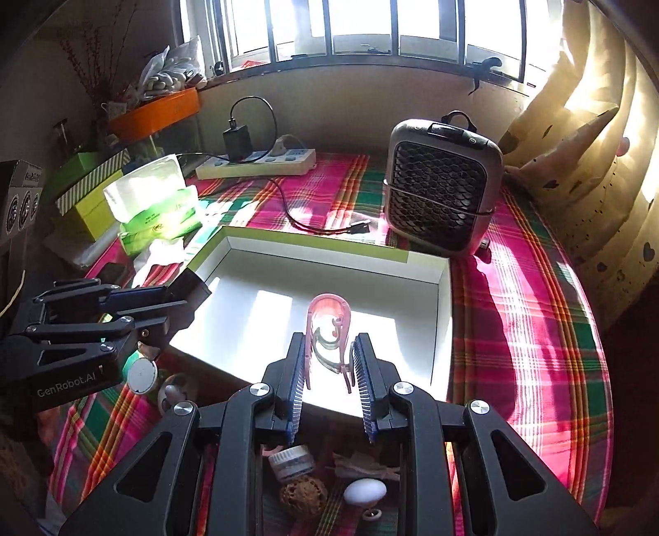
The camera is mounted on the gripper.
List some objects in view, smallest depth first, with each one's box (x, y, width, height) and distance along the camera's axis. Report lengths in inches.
1. gray portable heater: [385, 111, 118, 146]; 7.9 in
2. white shallow box: [171, 227, 281, 190]; 9.6 in
3. green tissue pack: [119, 186, 82, 70]; 11.9 in
4. orange plastic tray: [109, 88, 91, 55]; 14.9 in
5. white power strip: [196, 149, 120, 31]; 15.9 in
6. black power adapter: [223, 117, 30, 46]; 16.6 in

